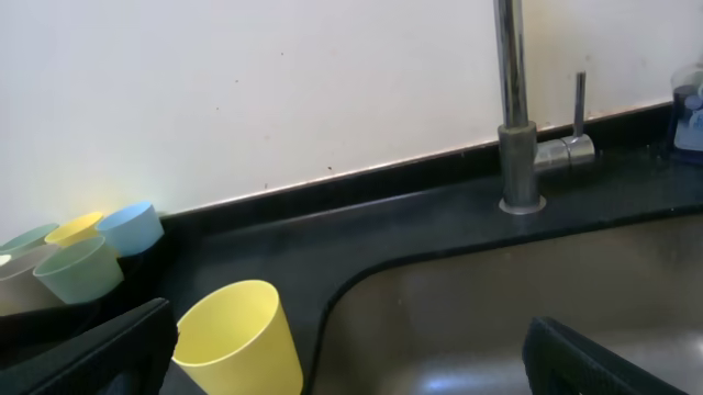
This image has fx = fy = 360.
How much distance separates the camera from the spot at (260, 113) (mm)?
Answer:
479
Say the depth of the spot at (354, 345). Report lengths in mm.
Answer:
366
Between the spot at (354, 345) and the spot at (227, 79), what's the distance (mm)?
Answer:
358
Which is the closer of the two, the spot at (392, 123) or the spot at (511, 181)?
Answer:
spot at (511, 181)
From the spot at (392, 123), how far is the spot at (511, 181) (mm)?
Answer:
166
